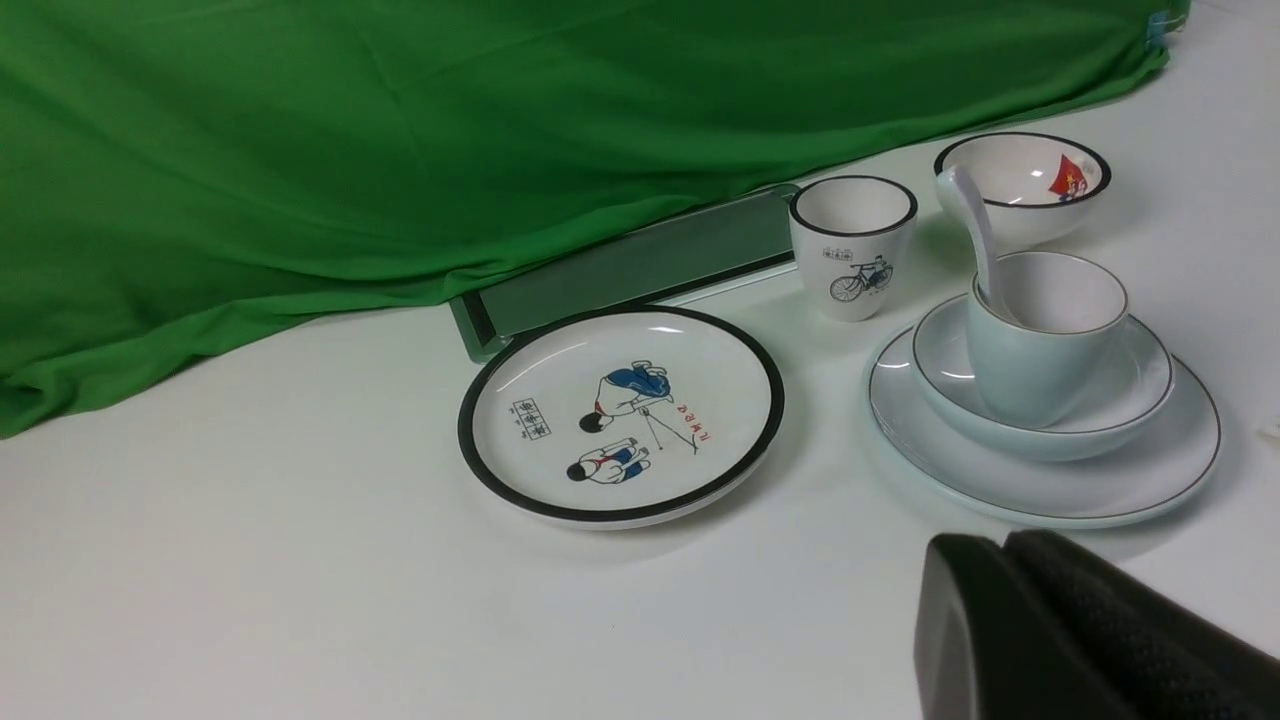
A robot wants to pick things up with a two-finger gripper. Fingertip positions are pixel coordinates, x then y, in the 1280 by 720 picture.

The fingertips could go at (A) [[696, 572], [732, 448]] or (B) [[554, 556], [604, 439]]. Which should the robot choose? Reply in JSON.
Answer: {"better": "B", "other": "finger_hits_object"}

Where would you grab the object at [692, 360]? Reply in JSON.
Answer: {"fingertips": [[632, 432], [758, 498]]}

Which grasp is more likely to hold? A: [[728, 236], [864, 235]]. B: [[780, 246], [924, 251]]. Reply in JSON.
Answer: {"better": "B", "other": "finger_hits_object"}

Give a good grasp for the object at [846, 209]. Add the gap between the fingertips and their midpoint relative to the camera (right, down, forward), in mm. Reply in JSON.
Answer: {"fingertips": [[780, 245], [925, 247]], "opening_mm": 90, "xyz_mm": [133, -80, 578]}

